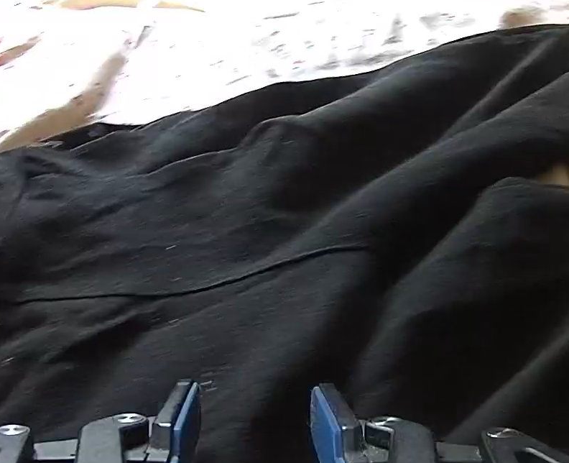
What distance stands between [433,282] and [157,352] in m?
0.118

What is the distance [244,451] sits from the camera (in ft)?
0.547

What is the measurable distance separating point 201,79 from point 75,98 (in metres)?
0.113

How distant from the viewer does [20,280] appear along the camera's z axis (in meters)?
0.250

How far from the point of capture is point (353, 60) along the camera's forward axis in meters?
0.467

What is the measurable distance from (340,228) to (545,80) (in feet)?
0.826

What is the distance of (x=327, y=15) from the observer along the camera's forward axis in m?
0.551

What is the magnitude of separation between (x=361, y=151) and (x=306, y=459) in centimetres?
19.1

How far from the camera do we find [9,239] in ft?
0.871

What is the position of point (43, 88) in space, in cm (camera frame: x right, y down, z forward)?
(-24.2, -14.9, 49.6)

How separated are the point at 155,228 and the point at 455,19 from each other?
1.302 ft

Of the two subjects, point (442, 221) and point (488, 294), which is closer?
point (488, 294)

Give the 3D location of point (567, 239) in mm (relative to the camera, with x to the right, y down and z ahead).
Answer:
(139, 2, 238)

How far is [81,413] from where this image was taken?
190 millimetres

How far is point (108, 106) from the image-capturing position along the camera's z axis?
0.447 metres

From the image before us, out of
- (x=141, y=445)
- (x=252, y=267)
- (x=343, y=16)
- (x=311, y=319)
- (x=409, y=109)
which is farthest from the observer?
(x=343, y=16)

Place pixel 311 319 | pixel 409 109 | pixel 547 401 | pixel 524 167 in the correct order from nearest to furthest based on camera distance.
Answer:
1. pixel 547 401
2. pixel 311 319
3. pixel 524 167
4. pixel 409 109

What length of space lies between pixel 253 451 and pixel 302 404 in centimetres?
2.5

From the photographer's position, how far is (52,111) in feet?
1.351

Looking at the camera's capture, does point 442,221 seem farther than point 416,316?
Yes

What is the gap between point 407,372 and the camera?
0.629ft

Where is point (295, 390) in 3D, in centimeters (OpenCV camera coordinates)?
(0.4, 5.6, 18.4)

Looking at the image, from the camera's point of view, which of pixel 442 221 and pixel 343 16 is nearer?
pixel 442 221
